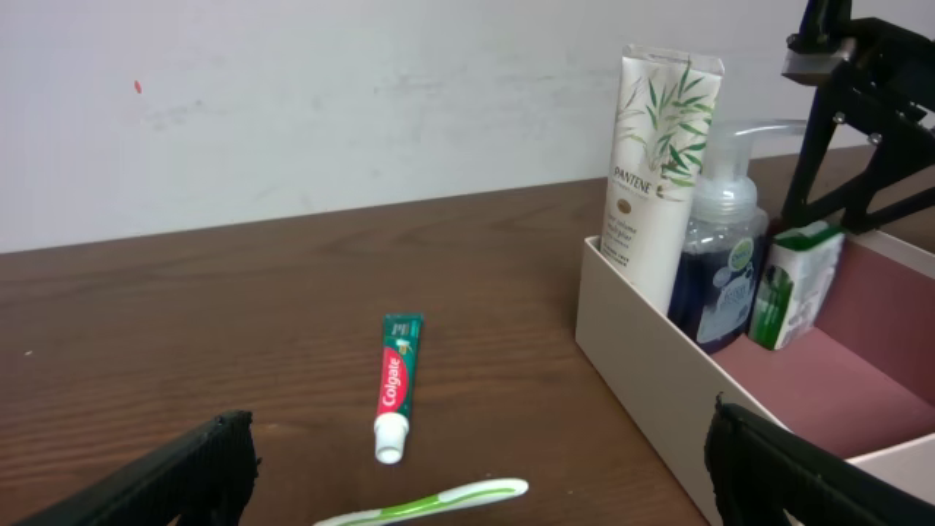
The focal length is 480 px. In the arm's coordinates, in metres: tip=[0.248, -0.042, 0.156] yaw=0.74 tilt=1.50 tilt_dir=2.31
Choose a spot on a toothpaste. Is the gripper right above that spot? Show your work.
Toothpaste: at (396, 386)
Where the gripper would land: below the picture
Error right in the picture ≈ -0.051 m
Error up in the picture ≈ 0.163 m
Picture right, in the arm's axes = (cos(yaw), sin(yaw)) = (cos(0.74), sin(0.74)) = (0.738, 0.674)
Picture up, in the arm's axes = (-sin(yaw), cos(yaw)) = (-0.674, 0.738)
Move = error right × picture right + error up × picture up = -0.051 × (0.738, 0.674) + 0.163 × (-0.674, 0.738) = (-0.148, 0.086) m
New position = tip + move = (0.248, -0.042) + (-0.148, 0.086) = (0.100, 0.044) m
Distance to move = √((-0.148)² + 0.086²) = 0.171 m
Lined up (within 0.02 m)? 0.171 ≥ 0.02, so no
